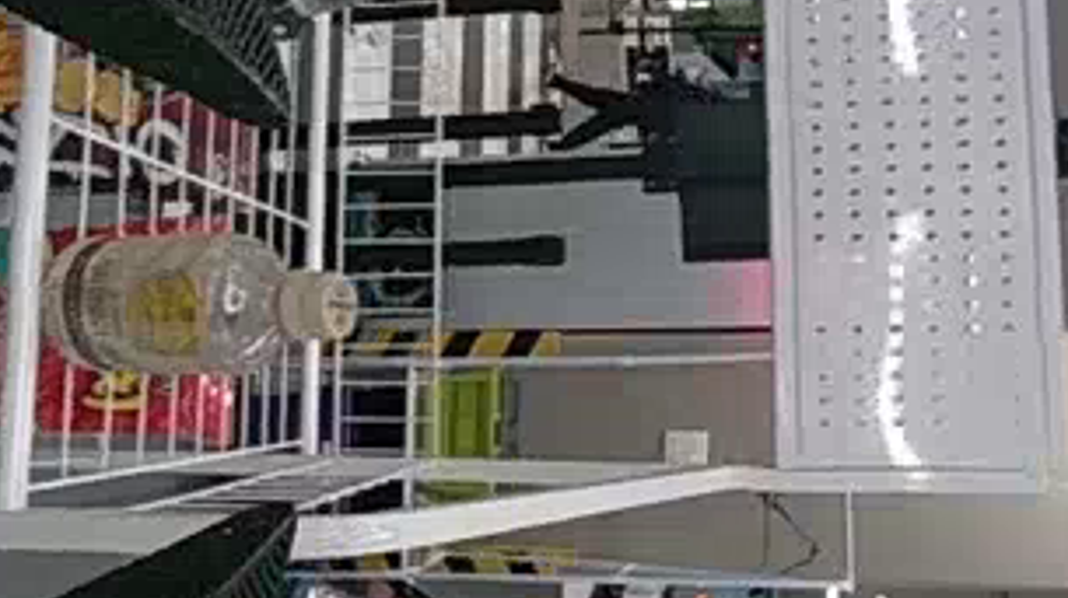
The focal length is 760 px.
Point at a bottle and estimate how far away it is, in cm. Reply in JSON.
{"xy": [180, 305], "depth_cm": 30.5}
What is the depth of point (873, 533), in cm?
202.9
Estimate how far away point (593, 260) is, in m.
2.29
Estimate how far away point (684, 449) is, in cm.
213.1
